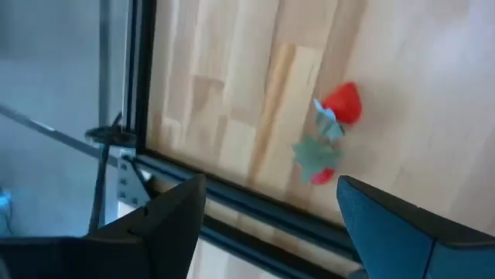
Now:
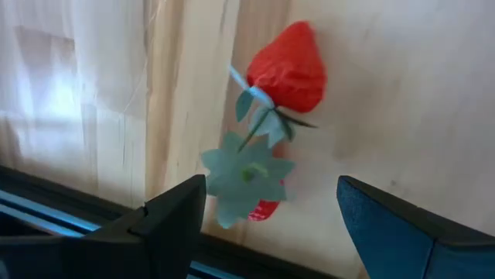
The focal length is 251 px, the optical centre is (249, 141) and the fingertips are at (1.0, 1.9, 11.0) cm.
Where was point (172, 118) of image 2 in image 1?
[272, 127]
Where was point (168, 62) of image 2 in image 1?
[275, 97]
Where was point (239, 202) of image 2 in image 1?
[310, 172]
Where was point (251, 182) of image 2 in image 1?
[320, 160]
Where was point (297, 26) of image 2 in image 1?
[347, 83]
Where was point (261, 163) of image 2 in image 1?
[324, 151]
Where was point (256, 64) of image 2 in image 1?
[325, 99]
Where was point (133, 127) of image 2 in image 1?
[248, 132]
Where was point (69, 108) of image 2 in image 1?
[210, 122]
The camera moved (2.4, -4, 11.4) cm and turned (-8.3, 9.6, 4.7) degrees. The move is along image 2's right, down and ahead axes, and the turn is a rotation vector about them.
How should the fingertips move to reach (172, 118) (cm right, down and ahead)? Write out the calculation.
In image 1: (272, 127)
Lens distortion: small
With the camera's turn undone = (272, 127) rotated by (8.3, -9.6, -4.7) degrees = (227, 90)
Disparity in x = 227 - 172 = 55 px
Pixels from centre = 227 - 249 = -22 px
Depth = (focal length * move right - pixels from centre * move ahead) / disparity = (251 * 2.4 - (-22) * 11.4) / 55 = (602.4 - (-250.8)) / 55 = 853.2 / 55 = 15.5 cm
Right of the camera = (x - centre x) * depth / focal length = (172 - 249) * 15.5 / 251 = -4.8 cm
Down from the camera = (y - centre y) * depth / focal length = (118 - 141) * 15.5 / 251 = -1.4 cm
From the fingertips = (right, down, depth) - fingertips = (-4.8, -1.4, 15.5) - (1.0, 1.9, 11.0) = (-5.8, -3.3, 4.5) cm
Between the fingers? no
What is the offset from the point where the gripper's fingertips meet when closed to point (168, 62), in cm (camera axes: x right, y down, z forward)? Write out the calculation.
In image 1: (275, 97)
Lens distortion: small
With the camera's turn undone = (275, 97) rotated by (8.3, -9.6, -4.7) degrees = (228, 58)
Disparity in x = 228 - 168 = 60 px
Pixels from centre = 228 - 249 = -21 px
Depth = (focal length * move right - pixels from centre * move ahead) / disparity = (251 * 2.4 - (-21) * 11.4) / 60 = (602.4 - (-239.4)) / 60 = 841.8 / 60 = 14.0 cm
Right of the camera = (x - centre x) * depth / focal length = (168 - 249) * 14.0 / 251 = -4.5 cm
Down from the camera = (y - centre y) * depth / focal length = (62 - 141) * 14.0 / 251 = -4.4 cm
From the fingertips = (right, down, depth) - fingertips = (-4.5, -4.4, 14.0) - (1.0, 1.9, 11.0) = (-5.5, -6.3, 3.0) cm
Between the fingers? no
